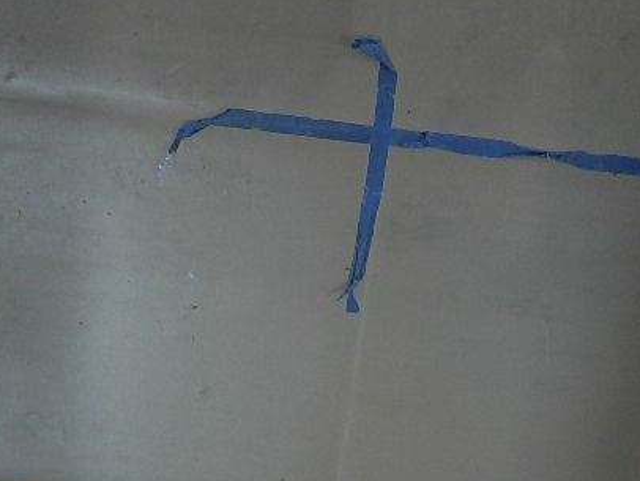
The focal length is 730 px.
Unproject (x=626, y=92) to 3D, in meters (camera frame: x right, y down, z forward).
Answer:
(0.168, -0.081, 0.416)

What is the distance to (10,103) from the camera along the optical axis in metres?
0.409

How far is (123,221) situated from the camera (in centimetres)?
41.9

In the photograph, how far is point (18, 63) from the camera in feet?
1.333

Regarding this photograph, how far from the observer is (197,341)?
16.89 inches

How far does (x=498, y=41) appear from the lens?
411 mm

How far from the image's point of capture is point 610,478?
447mm

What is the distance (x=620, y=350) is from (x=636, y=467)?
0.249 feet

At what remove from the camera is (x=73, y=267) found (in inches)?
16.59

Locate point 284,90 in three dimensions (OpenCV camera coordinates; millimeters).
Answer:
(-20, -82, 412)

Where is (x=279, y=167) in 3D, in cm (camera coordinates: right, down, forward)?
(-2.3, -4.1, 41.7)

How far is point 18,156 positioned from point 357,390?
23.7cm

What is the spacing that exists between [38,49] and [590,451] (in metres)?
0.397

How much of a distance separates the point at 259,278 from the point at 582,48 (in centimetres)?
21.8

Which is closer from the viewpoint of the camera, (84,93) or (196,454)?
(84,93)

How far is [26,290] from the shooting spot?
423 millimetres

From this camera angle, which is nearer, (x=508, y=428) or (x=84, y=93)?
(x=84, y=93)

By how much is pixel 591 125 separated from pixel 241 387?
0.249 meters

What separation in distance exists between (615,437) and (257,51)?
1.017ft

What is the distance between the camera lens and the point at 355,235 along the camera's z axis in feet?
1.388
